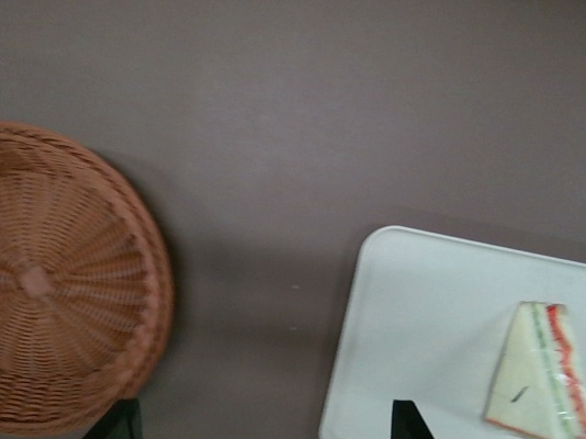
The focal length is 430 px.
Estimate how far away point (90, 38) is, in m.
0.40
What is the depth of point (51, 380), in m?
0.45
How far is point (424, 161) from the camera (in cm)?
42.3
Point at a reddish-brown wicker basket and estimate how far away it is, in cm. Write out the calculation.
Location: (60, 288)
Edges: (60, 136), (60, 431)
Apparent size = 431 - 136 = 295 px
Physical size ≈ 27.7 cm
Distance from the camera = focal length × physical size / apparent size = 430 × 27.7 / 295 = 40.4 cm
